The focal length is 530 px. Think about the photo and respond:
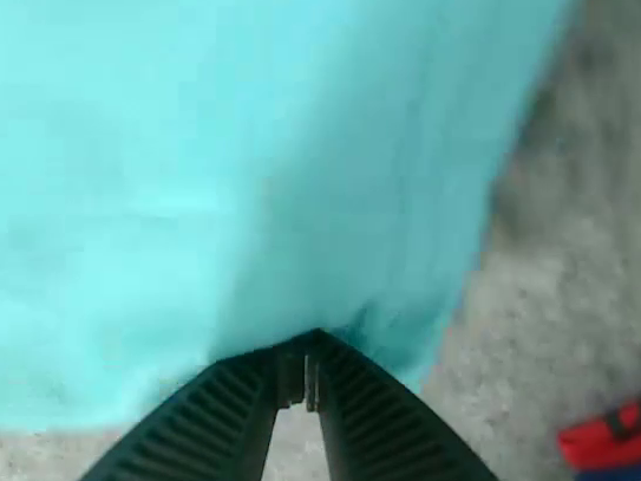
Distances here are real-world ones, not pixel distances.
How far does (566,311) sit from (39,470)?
192 millimetres

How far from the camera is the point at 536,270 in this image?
0.425 feet

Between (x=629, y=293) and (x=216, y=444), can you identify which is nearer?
(x=216, y=444)

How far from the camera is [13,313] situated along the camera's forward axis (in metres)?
0.14

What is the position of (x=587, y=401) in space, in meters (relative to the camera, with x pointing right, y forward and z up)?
(0.081, 0.158, -0.049)

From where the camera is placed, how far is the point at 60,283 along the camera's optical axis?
0.454ft

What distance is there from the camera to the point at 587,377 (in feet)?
0.50

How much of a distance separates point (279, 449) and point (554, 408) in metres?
0.09

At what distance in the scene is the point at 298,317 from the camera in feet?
0.44

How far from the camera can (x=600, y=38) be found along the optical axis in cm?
9.6

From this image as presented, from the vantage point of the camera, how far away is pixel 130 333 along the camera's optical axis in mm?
142

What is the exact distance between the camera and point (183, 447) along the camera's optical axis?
9.0cm

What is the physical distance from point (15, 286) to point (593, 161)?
140 millimetres

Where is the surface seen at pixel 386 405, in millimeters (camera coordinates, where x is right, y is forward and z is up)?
(13, 100, -31)

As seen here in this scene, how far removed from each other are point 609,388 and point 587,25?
0.11 metres

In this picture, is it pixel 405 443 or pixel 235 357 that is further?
pixel 235 357

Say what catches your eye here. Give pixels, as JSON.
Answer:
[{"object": "teal shirt", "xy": [189, 181]}]

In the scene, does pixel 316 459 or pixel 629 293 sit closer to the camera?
pixel 629 293
